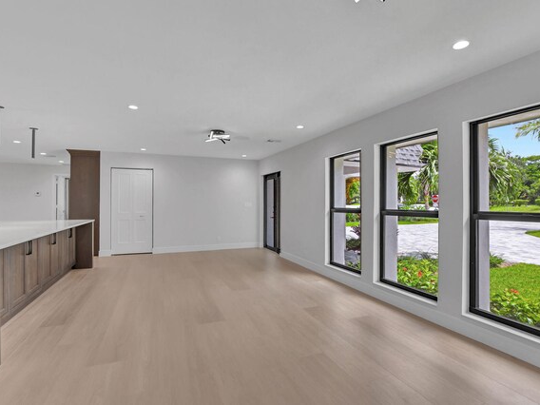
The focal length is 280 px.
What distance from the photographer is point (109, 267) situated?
5.50m

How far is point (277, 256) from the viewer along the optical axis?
6746mm

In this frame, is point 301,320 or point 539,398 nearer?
point 539,398

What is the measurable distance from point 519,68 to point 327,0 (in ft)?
6.10

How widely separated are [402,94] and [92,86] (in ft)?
11.0

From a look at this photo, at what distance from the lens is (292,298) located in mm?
3797

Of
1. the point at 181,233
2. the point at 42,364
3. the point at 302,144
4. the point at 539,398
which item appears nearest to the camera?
the point at 539,398

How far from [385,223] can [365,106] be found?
158cm

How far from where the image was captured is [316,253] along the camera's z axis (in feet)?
17.3

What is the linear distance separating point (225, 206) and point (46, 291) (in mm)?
4402

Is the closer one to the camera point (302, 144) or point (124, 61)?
point (124, 61)

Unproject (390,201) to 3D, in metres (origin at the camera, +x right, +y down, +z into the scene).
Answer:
(1.65, -0.02, 3.84)

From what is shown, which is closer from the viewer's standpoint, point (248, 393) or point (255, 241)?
point (248, 393)

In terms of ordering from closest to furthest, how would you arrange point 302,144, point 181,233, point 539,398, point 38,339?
point 539,398
point 38,339
point 302,144
point 181,233

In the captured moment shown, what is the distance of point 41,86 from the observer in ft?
9.59

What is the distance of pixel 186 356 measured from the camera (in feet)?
7.65

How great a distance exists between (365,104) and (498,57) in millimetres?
1335

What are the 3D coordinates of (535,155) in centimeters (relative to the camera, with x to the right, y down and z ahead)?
(231, -41, 244)

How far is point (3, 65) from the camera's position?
97.7 inches

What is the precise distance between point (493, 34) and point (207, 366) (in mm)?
3273

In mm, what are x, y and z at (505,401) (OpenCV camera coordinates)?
(1525, 1292, 1815)

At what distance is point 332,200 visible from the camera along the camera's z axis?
5059 mm

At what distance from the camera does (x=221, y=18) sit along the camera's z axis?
1.88 metres
